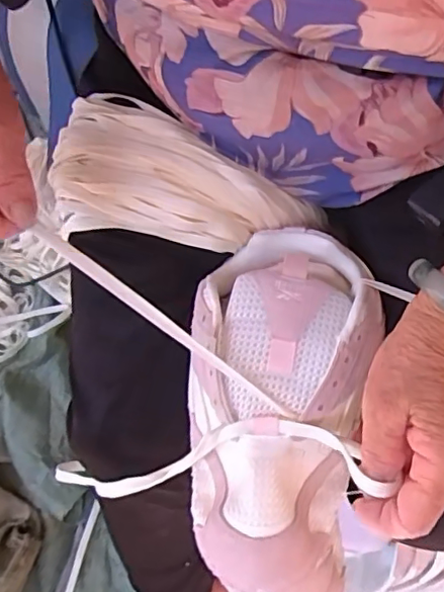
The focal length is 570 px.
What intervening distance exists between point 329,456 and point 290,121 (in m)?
0.21

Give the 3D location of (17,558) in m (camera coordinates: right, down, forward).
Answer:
(-0.213, 0.277, 0.681)

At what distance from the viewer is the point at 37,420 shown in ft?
2.34

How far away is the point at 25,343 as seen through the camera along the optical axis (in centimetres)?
76.4

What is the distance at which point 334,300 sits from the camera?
35.7 cm

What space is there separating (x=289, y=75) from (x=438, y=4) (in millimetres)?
106

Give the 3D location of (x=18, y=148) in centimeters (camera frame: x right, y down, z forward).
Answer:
(-11.0, -8.4, 32.8)

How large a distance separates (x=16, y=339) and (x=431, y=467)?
0.61m

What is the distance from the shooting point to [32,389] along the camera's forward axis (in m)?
0.72

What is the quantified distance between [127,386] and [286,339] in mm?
121

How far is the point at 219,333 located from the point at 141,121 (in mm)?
151

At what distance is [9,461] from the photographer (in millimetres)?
727

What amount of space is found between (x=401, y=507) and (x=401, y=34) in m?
0.22

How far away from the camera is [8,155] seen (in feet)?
1.06

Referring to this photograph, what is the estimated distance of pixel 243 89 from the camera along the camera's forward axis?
1.036ft

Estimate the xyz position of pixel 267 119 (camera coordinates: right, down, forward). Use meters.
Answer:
(0.028, -0.105, 0.327)

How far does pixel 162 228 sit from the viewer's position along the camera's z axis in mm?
389

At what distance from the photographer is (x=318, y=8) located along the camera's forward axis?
0.749 ft
